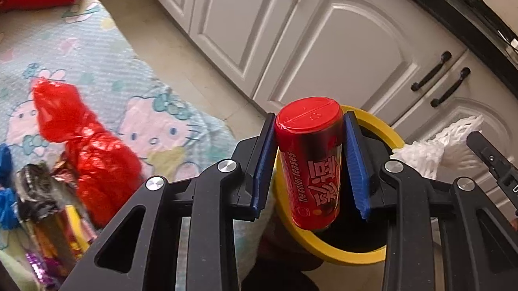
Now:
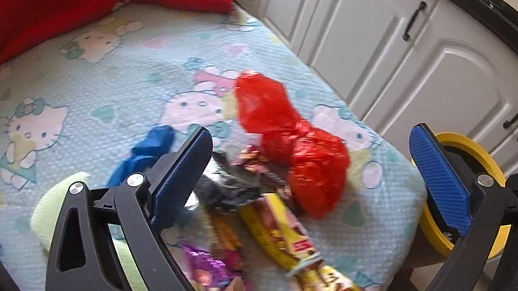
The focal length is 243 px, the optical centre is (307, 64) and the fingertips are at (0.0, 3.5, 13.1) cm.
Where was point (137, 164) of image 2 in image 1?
out of view
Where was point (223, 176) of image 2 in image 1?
[30, 190]
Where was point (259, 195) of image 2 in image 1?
[56, 208]
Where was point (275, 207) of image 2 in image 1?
[72, 219]
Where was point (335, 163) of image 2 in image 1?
[109, 176]
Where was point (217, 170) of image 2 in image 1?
[29, 184]
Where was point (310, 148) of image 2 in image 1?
[87, 159]
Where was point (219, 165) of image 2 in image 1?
[32, 179]
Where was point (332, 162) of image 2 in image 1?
[105, 175]
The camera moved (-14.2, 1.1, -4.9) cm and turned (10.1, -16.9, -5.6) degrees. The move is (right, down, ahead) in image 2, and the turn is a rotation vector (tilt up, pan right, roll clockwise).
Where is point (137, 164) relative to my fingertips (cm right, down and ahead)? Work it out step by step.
In image 1: out of view, so can't triangulate
Depth by eye: about 14.4 cm
Right of the camera: about -13.3 cm
Down from the camera: about 7.8 cm
Offset = (right, down, depth) - fingertips = (-13.3, 7.8, 14.4) - (0.0, 3.5, 13.1) = (-13.3, 4.3, 1.3) cm
Between the fingers? no
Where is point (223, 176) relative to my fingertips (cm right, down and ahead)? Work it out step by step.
In image 1: (30, 190)
Lens distortion: too large to triangulate
Depth by eye: about 16.3 cm
Right of the camera: about -6.4 cm
Down from the camera: about 8.6 cm
Offset = (right, down, depth) - fingertips = (-6.4, 8.6, 16.3) - (0.0, 3.5, 13.1) = (-6.4, 5.1, 3.2) cm
Between the fingers? no
